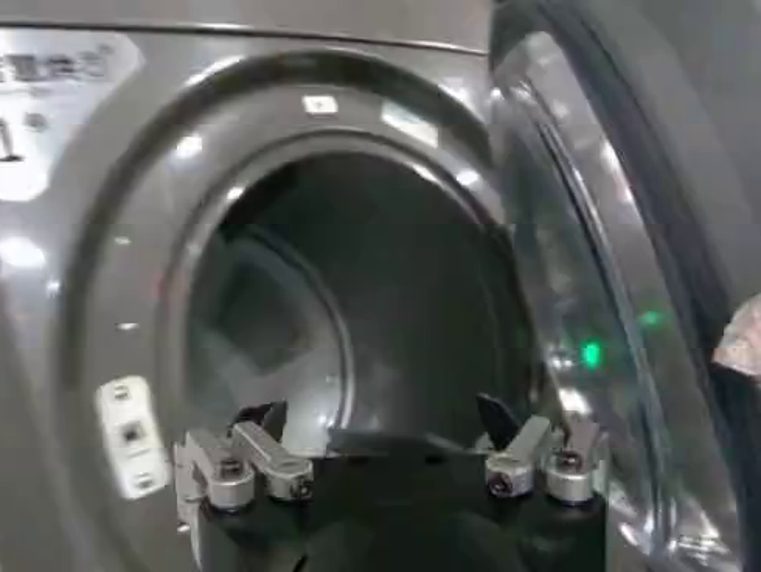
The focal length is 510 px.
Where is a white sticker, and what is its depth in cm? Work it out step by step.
Pixel: (399, 118)
Edge pixels: (382, 109), (436, 137)
Apparent span = sqrt((436 - 382)^2 + (137 - 109)^2) = 61 px
True span ≈ 6.7 cm
Distance from the camera = focal length * true span / apparent span = 510 * 6.7 / 61 = 56.0 cm
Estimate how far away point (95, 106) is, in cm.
38.2
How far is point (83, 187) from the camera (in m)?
0.368
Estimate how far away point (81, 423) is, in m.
0.342
